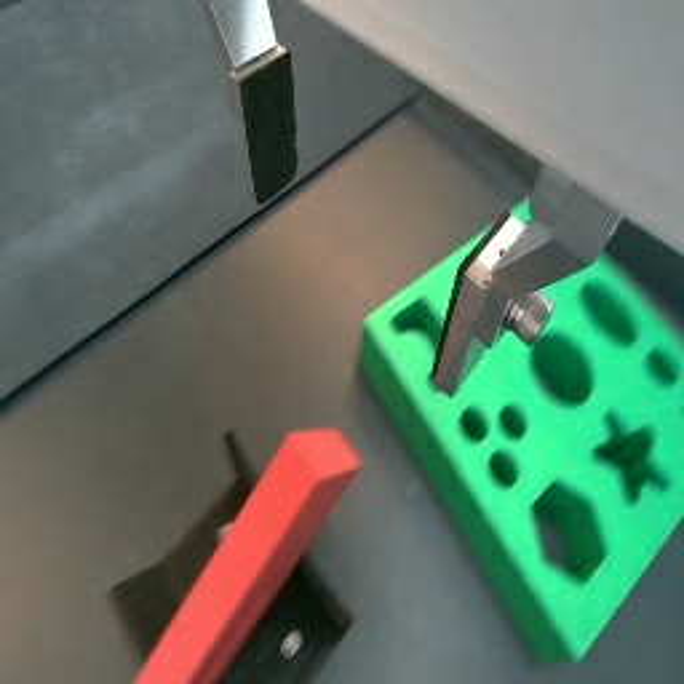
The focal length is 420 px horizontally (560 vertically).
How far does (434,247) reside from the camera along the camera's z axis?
45.5 cm

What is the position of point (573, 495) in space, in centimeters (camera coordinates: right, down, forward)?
(17.8, 8.6, 30.8)

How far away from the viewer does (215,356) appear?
1.260 feet

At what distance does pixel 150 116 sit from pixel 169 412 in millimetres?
211

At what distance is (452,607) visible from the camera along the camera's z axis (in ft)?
1.026

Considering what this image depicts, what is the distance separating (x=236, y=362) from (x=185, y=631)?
195mm

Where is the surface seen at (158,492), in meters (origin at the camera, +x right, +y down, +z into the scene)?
(-0.140, 0.091, 0.332)

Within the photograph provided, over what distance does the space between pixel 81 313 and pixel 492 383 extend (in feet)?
1.177

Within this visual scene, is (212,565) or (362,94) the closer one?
(212,565)

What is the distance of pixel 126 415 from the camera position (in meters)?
0.355

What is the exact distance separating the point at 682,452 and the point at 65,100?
0.552m

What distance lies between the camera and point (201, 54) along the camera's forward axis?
41.2 cm

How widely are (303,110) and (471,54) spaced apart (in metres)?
0.428

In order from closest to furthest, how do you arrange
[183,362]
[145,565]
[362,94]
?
[145,565]
[183,362]
[362,94]

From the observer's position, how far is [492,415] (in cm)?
32.3

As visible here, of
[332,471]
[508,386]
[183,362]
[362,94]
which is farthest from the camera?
[362,94]

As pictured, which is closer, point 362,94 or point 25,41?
point 25,41

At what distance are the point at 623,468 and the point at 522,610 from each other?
126 mm

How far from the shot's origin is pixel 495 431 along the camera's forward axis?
0.318 meters

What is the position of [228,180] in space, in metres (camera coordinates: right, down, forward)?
(-0.110, -0.126, 0.431)

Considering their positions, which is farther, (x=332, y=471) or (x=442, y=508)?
(x=442, y=508)

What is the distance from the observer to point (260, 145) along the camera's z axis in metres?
0.141

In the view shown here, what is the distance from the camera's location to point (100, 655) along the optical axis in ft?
0.936
